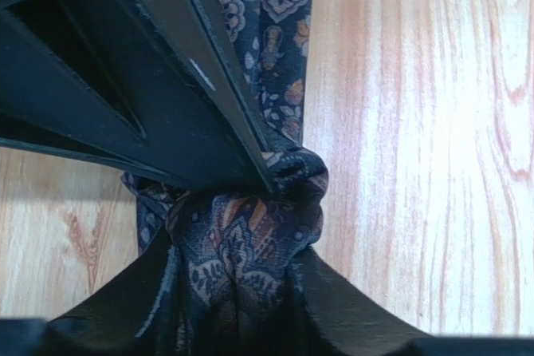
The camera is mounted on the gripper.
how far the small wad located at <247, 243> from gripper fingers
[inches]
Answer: That's about 1.2 inches.
